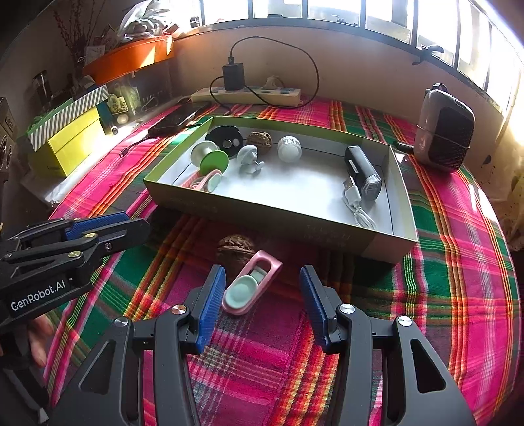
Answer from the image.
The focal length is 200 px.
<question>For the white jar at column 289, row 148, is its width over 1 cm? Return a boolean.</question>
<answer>true</answer>
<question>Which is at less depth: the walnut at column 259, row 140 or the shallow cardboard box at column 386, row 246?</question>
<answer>the shallow cardboard box</answer>
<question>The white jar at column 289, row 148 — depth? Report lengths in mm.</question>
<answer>214 mm</answer>
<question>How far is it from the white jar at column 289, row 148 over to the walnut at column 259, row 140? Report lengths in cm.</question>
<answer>3.7 cm</answer>
